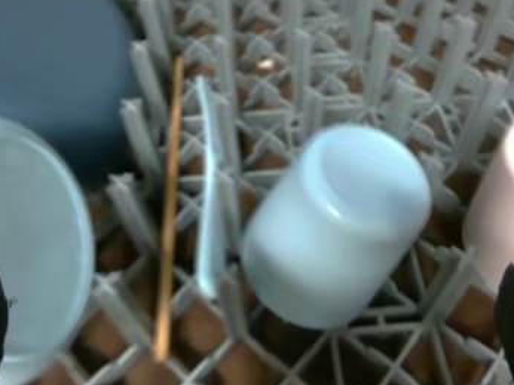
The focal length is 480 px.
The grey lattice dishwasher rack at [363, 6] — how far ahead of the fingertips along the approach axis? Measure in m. About 0.308 m.
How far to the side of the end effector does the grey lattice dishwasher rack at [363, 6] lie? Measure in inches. 3.3 in right.
